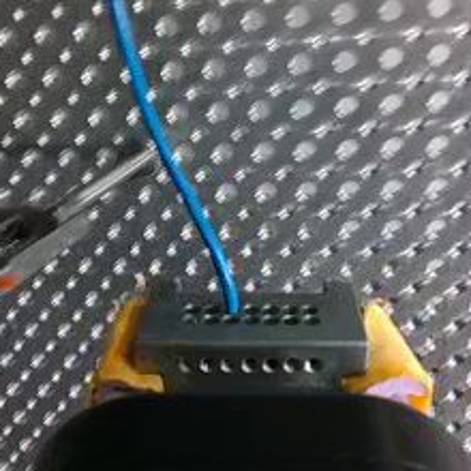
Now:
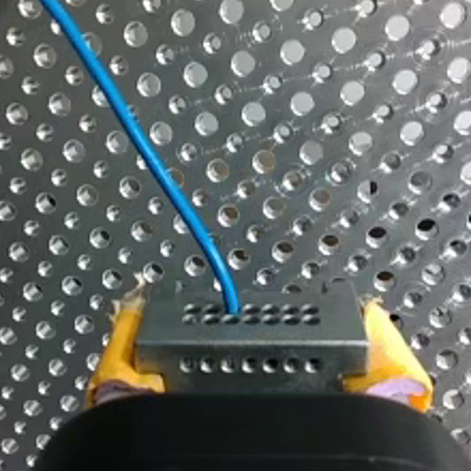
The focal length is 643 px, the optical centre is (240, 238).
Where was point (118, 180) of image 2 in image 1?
hidden
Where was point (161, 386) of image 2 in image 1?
moved
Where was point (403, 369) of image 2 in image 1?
on the gripper
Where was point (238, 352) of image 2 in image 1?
moved
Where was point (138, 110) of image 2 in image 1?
hidden
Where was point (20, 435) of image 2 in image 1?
out of view
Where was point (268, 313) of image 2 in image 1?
on the gripper
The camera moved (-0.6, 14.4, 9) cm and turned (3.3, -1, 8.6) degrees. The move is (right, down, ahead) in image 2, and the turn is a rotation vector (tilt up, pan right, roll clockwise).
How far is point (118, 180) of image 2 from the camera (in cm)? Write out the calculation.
In image 1: hidden, so can't triangulate
Depth ≈ 27.8 cm
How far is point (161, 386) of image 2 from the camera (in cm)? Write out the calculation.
In image 1: it moved, so can't triangulate
Depth ≈ 11.4 cm
